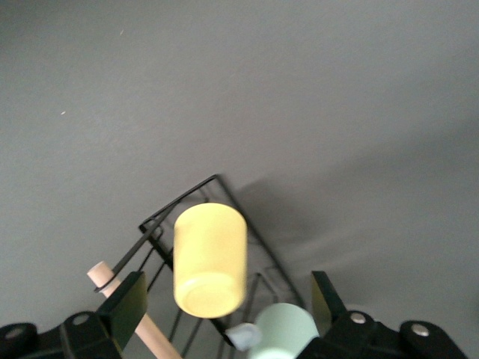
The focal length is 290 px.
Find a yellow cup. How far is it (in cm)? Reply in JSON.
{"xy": [209, 258], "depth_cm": 23.8}
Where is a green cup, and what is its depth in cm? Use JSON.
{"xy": [288, 333], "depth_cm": 28.0}
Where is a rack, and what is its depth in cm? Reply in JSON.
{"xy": [187, 196], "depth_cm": 37.8}
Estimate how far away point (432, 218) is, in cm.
35.5
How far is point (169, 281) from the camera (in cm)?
41.8
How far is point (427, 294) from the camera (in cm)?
38.5
